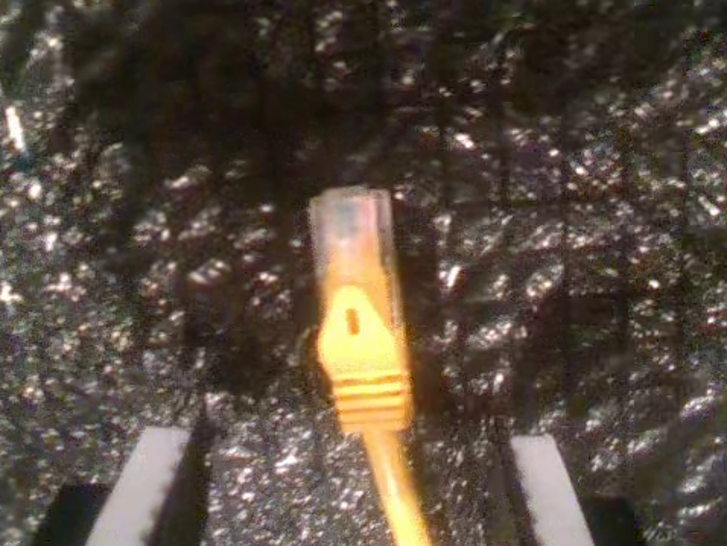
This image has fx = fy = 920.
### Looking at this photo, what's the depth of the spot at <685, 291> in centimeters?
14.9 cm

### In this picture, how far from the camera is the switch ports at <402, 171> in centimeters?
Not in this picture

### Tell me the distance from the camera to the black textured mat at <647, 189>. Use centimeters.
14.1 cm

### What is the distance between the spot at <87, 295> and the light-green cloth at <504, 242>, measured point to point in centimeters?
Light-green cloth not found

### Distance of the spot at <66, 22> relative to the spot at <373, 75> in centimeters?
4.3 cm

